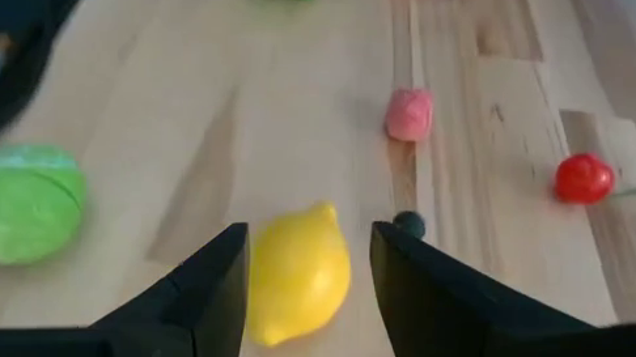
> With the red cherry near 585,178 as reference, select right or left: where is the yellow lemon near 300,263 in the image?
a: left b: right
a
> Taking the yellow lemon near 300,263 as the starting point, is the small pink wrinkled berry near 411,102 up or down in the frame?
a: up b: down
a
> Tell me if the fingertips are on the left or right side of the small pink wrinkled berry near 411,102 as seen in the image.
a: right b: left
b
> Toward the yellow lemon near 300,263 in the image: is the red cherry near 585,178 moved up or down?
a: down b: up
a
